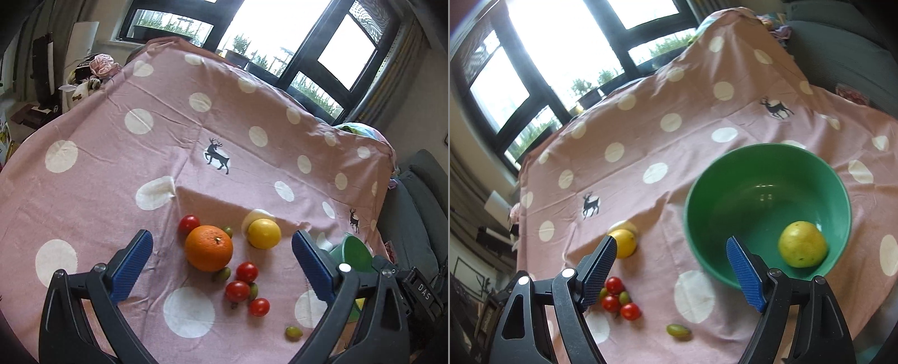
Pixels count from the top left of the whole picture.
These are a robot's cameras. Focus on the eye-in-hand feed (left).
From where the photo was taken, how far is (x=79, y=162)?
207mm

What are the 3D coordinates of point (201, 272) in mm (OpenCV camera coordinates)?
(-31, 120, 206)

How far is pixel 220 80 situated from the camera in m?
0.468

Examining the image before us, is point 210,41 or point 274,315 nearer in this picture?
point 274,315

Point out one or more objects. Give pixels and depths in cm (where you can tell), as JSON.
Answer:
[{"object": "grey sofa", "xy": [420, 202]}, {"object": "cloth", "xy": [112, 140], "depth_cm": 26.7}, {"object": "orange", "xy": [209, 248], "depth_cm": 18.9}, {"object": "lemon", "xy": [264, 233], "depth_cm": 25.3}]

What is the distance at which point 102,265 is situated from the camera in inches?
2.44

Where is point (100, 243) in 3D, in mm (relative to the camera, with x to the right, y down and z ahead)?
(-155, 76, 163)

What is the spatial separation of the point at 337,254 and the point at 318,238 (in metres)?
0.098

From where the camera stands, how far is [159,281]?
0.162 meters

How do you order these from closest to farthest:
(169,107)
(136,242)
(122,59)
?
(136,242) < (169,107) < (122,59)

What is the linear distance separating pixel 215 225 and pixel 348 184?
60.0cm

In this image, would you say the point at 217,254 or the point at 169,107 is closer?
the point at 217,254

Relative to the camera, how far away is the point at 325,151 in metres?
0.579

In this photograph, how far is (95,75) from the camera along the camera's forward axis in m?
0.367

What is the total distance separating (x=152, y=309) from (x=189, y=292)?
0.055 meters

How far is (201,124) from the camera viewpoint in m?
0.421

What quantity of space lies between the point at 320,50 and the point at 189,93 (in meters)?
1.102

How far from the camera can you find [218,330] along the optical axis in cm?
15.2
